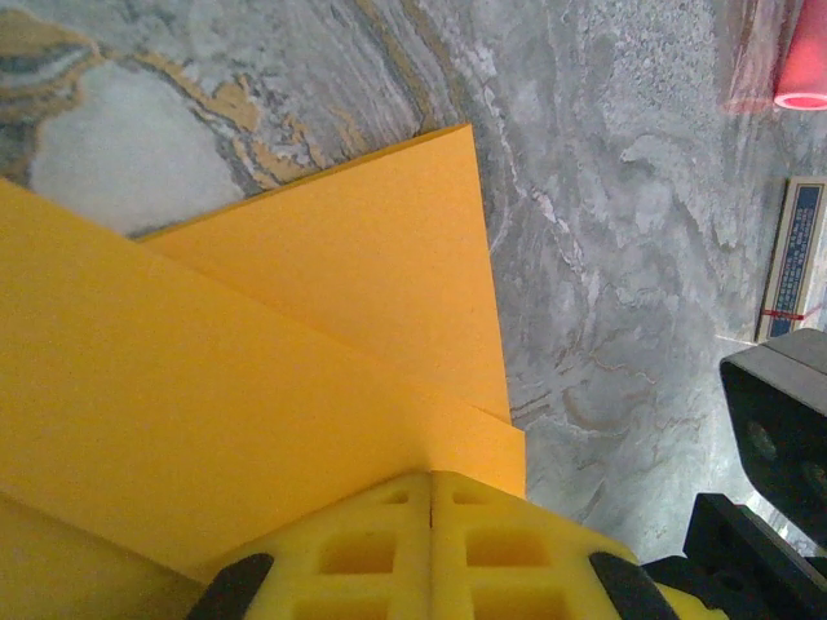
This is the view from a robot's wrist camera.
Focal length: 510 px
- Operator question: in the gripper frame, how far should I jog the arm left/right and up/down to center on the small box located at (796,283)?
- It's 18.9 cm right and 2.6 cm down in the gripper's frame.
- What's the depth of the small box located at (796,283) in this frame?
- I'd say 25.6 cm.
